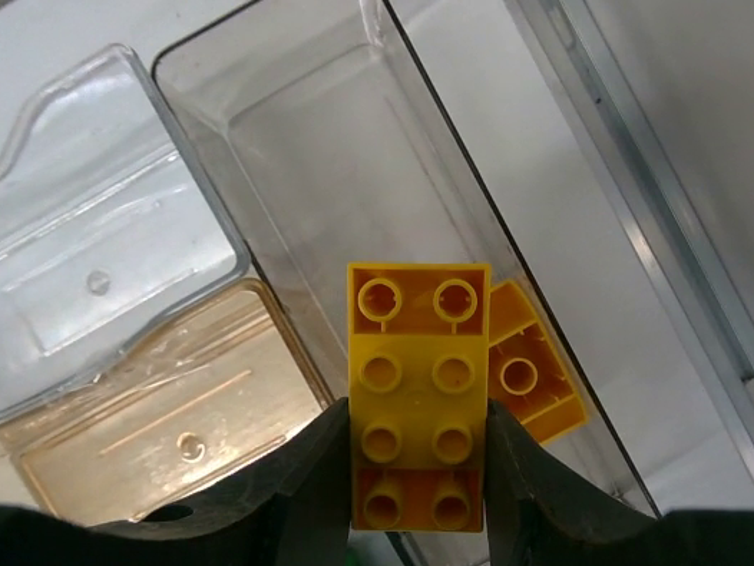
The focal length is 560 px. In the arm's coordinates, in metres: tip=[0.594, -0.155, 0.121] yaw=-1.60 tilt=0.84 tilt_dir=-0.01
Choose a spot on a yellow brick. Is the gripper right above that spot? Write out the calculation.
Yellow brick: at (417, 366)
Where the gripper would land: (419, 412)
Gap right in the image ≈ 0.001 m
Gap up in the image ≈ 0.014 m
Image right, in the arm's axes = (cos(yaw), sin(yaw)) = (cos(-1.60), sin(-1.60)) = (-0.029, -1.000)
Image up, in the arm's axes = (-sin(yaw), cos(yaw)) = (1.000, -0.029)
Move = gap right · image right + gap up · image up = 0.001 · (-0.029, -1.000) + 0.014 · (1.000, -0.029) = (0.014, -0.001) m
Target = tip + move = (0.594, -0.155) + (0.014, -0.001) = (0.608, -0.156) m
Distance to move = √(0.014² + (-0.001)²) = 0.014 m
Lined up (within 0.02 m)? 0.014 < 0.02, so yes
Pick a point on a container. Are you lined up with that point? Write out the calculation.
Container: at (293, 136)
Where the gripper would land: (419, 412)
Gap right in the image ≈ -0.059 m
Gap up in the image ≈ 0.101 m
Image right, in the arm's axes = (cos(yaw), sin(yaw)) = (cos(-1.60), sin(-1.60)) = (-0.029, -1.000)
Image up, in the arm's axes = (-sin(yaw), cos(yaw)) = (1.000, -0.029)
Move = gap right · image right + gap up · image up = -0.059 · (-0.029, -1.000) + 0.101 · (1.000, -0.029) = (0.103, 0.056) m
Target = tip + move = (0.594, -0.155) + (0.103, 0.056) = (0.697, -0.099) m
Distance to move = √(0.103² + 0.056²) = 0.117 m
Lined up (within 0.02 m)? 0.117 ≥ 0.02, so no
